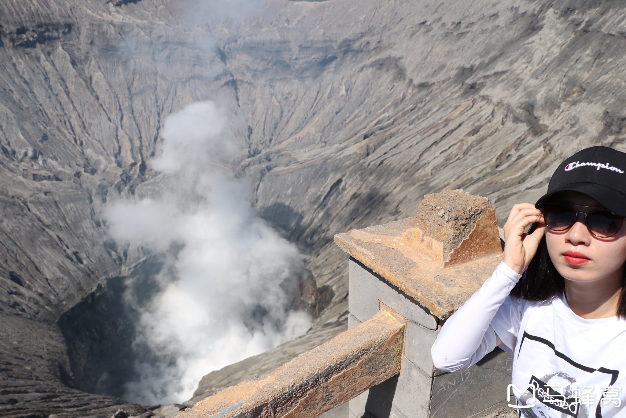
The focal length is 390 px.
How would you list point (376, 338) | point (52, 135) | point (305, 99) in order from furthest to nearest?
point (305, 99) > point (52, 135) > point (376, 338)

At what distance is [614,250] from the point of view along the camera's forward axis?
1468 mm

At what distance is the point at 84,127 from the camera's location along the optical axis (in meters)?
48.8

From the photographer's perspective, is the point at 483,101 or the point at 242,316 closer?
the point at 483,101

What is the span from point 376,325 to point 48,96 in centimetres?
5612

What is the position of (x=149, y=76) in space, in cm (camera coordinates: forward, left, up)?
(5975, 2468, 2003)

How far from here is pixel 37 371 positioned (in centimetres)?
1862

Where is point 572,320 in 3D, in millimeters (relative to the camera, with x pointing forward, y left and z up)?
(1653, -1086, -467)

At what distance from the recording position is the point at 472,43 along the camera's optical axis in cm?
3522

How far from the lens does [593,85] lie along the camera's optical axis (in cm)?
2119

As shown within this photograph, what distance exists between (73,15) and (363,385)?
207 feet

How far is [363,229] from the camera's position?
12.4 ft

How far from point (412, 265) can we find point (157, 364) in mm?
35584

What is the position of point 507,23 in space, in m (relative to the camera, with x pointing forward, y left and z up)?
(32.22, -15.85, 15.09)

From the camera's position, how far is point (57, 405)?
15.0 metres

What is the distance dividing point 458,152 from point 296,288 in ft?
51.6

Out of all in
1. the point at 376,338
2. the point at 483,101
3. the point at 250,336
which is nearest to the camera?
the point at 376,338

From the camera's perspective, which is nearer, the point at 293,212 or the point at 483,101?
the point at 483,101

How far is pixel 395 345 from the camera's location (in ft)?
9.49

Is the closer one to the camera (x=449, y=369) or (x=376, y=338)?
(x=449, y=369)

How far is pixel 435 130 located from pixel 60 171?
115 ft

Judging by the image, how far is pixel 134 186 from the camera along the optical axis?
44.9m

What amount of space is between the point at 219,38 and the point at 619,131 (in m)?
65.9
